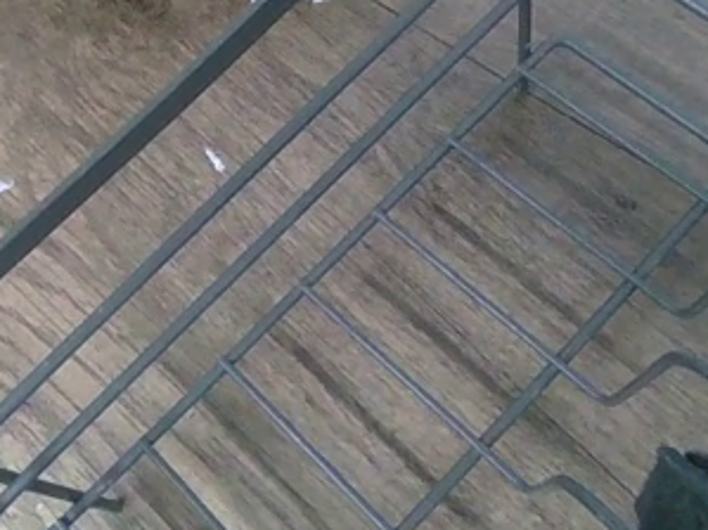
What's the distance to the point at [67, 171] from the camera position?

29.8 centimetres

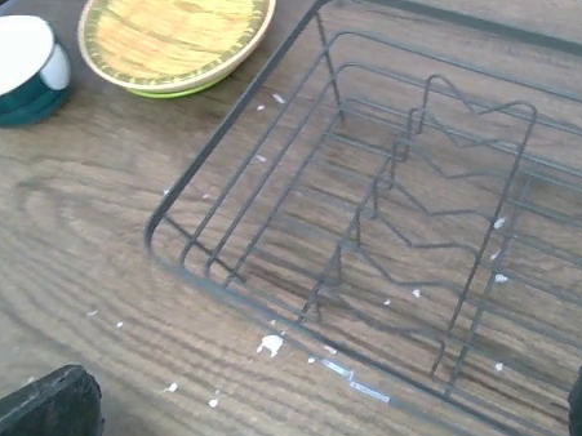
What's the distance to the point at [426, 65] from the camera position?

47.8 centimetres

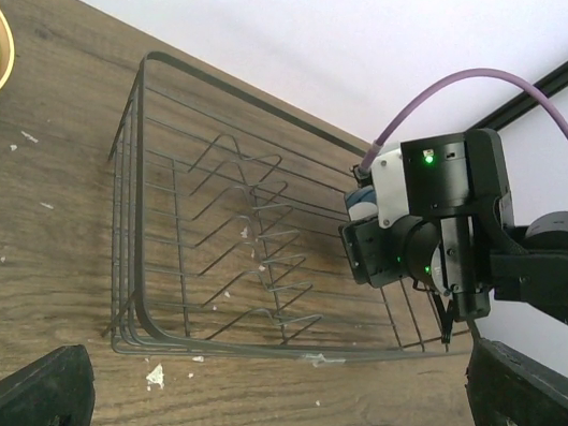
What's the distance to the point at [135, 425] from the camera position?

30.4 centimetres

